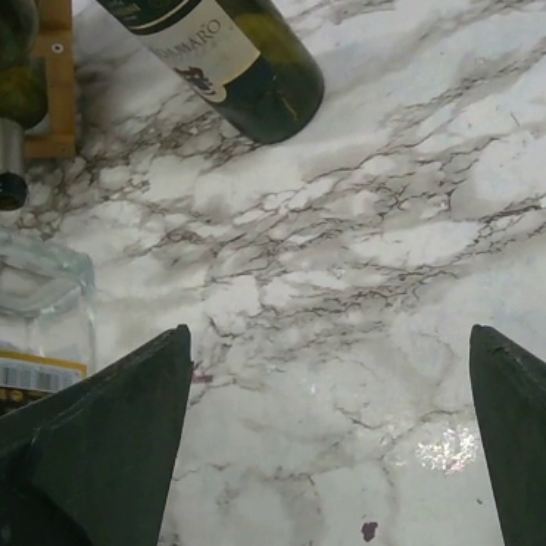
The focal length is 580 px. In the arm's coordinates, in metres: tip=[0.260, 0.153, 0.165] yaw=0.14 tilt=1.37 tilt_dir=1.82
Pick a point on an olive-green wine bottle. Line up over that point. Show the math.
Olive-green wine bottle: pixel (19, 93)
Spot straight below the gripper: (484, 440)
Error right in the picture ≈ -0.322 m
Error up in the picture ≈ 0.286 m
Picture right, in the arm's axes = (cos(yaw), sin(yaw)) = (cos(0.14), sin(0.14)) = (0.990, 0.140)
Picture up, in the arm's axes = (-sin(yaw), cos(yaw)) = (-0.140, 0.990)
Move = error right × picture right + error up × picture up = -0.322 × (0.990, 0.140) + 0.286 × (-0.140, 0.990) = (-0.359, 0.238) m
Goal = tip + move = (0.260, 0.153) + (-0.359, 0.238) = (-0.099, 0.391) m
Distance to move = √((-0.359)² + 0.238²) = 0.431 m
Lined up before the move (within 0.02 m)? 0.431 ≥ 0.02, so no
